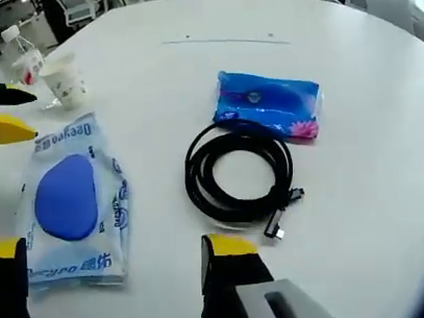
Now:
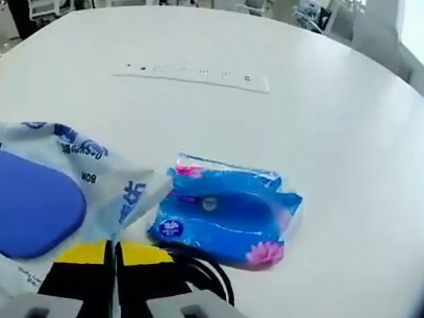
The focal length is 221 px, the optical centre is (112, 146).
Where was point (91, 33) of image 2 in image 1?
[136, 21]
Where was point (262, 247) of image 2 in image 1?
[300, 124]
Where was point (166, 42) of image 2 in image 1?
[201, 19]
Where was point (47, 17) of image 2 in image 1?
[83, 22]
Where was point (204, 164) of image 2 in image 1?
hidden
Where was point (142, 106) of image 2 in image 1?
[192, 58]
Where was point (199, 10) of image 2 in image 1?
out of view
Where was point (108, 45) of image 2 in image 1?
[154, 26]
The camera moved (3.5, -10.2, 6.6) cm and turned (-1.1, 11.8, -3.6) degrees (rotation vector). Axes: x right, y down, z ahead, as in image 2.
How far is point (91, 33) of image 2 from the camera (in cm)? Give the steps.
Match in image 1: (136, 21)
Lens distortion: too large to triangulate
Depth by eye ~ 58.8 cm
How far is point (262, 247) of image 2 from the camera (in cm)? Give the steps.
Match in image 1: (300, 124)
Lens distortion: too large to triangulate
Depth by eye ~ 14.0 cm
